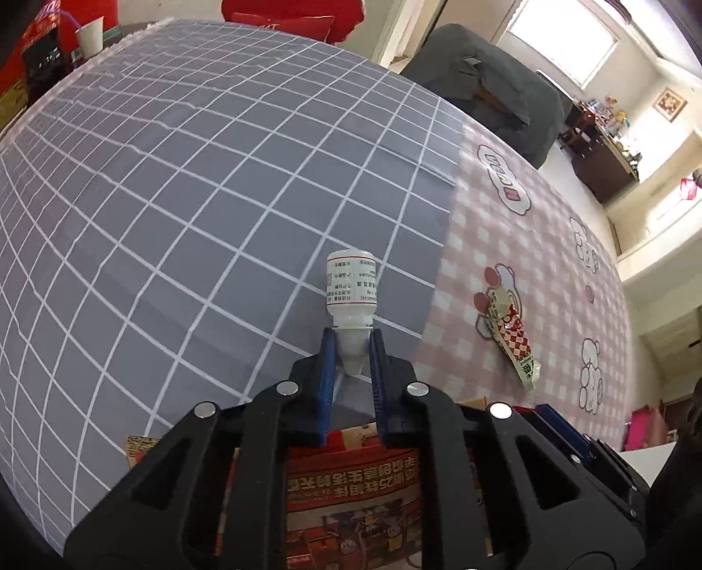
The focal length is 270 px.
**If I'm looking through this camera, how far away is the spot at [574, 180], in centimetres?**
Somewhere near 221.8 cm.

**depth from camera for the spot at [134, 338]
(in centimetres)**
The spot at [134, 338] sits about 10.1 cm away.

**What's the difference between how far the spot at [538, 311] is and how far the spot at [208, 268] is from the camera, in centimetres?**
Around 5.2 cm, I think.

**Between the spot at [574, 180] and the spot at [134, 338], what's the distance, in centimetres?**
Estimated: 358.6 cm.

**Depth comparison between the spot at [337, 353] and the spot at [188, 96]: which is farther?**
Farther: the spot at [188, 96]

